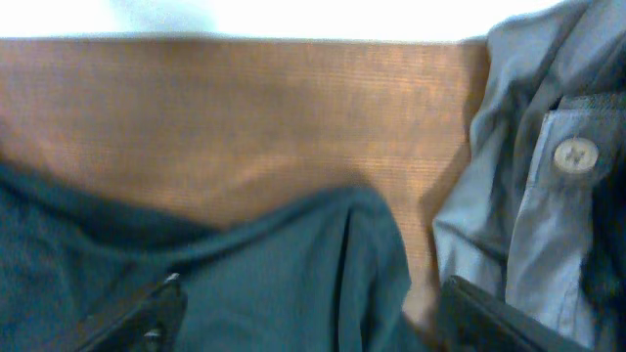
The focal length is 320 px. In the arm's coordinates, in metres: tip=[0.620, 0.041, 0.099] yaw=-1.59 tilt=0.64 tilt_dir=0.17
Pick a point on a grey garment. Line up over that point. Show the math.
Grey garment: pixel (512, 225)
Where the gripper would land: (332, 266)
Gap right in the image ≈ 0.093 m
Gap up in the image ≈ 0.023 m
Image right, in the arm's axes = (cos(yaw), sin(yaw)) = (cos(-1.59), sin(-1.59)) = (-0.019, -1.000)
Image up, in the arm's axes = (-sin(yaw), cos(yaw)) = (1.000, -0.019)
Move = gap right * image right + gap up * image up = 0.093 * (-0.019, -1.000) + 0.023 * (1.000, -0.019) = (0.021, -0.093) m
New position = tip + move = (0.620, 0.041) + (0.021, -0.093) = (0.641, -0.052) m
Distance to move = sqrt(0.021^2 + (-0.093)^2) = 0.095 m
Lined up to begin with (within 0.02 m)? 0.095 >= 0.02, so no
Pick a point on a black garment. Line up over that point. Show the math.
Black garment: pixel (294, 280)
Where the gripper would land: (332, 266)
Gap right in the image ≈ -0.021 m
Gap up in the image ≈ -0.008 m
Image right, in the arm's axes = (cos(yaw), sin(yaw)) = (cos(-1.59), sin(-1.59)) = (-0.019, -1.000)
Image up, in the arm's axes = (-sin(yaw), cos(yaw)) = (1.000, -0.019)
Move = gap right * image right + gap up * image up = -0.021 * (-0.019, -1.000) + (-0.008) * (1.000, -0.019) = (-0.008, 0.021) m
New position = tip + move = (0.620, 0.041) + (-0.008, 0.021) = (0.612, 0.062) m
Distance to move = sqrt((-0.008)^2 + 0.021^2) = 0.022 m
Lined up to begin with (within 0.02 m)? 0.022 >= 0.02, so no
